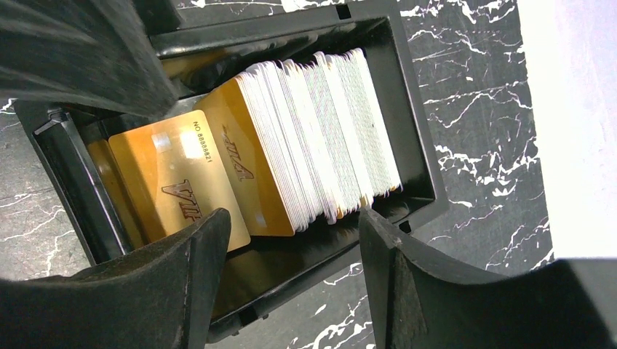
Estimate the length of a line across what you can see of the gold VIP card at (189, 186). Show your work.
True size: about 5.4 cm
Endpoints: (134, 207), (226, 173)
Size in pixels = sqrt((226 - 134)^2 + (207 - 173)^2) = 98 px
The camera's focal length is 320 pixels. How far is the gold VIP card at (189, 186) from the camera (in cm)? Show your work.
Depth = focal length * true size / size in pixels = 320 * 5.4 / 98 = 17.6 cm
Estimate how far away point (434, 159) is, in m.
0.176
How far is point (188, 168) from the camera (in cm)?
18.2
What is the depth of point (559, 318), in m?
0.036
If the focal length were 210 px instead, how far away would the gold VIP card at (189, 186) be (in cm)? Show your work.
Depth = focal length * true size / size in pixels = 210 * 5.4 / 98 = 11.6 cm
